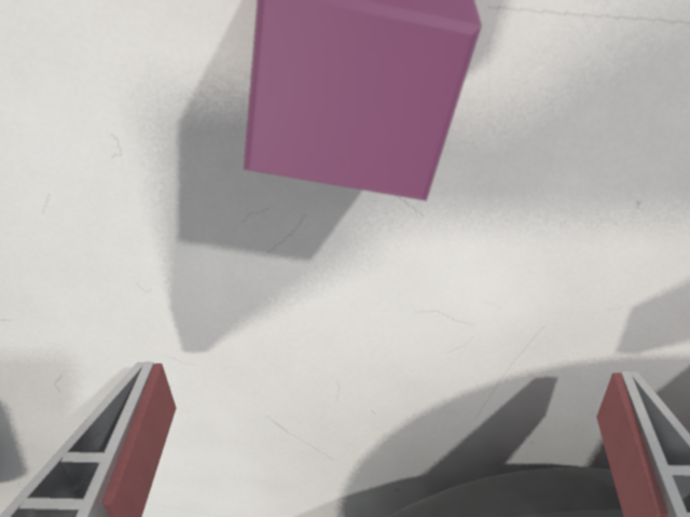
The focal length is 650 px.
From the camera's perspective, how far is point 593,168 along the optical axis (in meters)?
0.118

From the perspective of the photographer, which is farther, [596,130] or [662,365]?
[662,365]

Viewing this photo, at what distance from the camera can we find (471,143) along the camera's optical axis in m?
0.116

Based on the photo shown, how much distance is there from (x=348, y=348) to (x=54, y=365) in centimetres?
7.2

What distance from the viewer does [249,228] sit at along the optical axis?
0.131m

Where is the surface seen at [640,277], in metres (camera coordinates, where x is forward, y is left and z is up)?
(0.135, -0.063, -0.004)

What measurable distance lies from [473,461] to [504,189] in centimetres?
9.5

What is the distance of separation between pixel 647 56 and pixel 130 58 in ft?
0.277

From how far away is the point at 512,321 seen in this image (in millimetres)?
146

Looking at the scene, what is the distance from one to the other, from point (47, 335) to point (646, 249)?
134 millimetres

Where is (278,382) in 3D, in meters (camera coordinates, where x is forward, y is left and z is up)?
(0.164, 0.016, -0.031)

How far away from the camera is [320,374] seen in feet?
0.529

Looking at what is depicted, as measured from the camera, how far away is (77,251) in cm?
13.8

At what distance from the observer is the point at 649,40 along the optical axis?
0.334 feet

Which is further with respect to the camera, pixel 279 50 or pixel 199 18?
pixel 199 18

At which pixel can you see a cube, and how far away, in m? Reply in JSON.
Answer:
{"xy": [357, 89], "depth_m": 0.082}

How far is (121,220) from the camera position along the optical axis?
0.132 metres
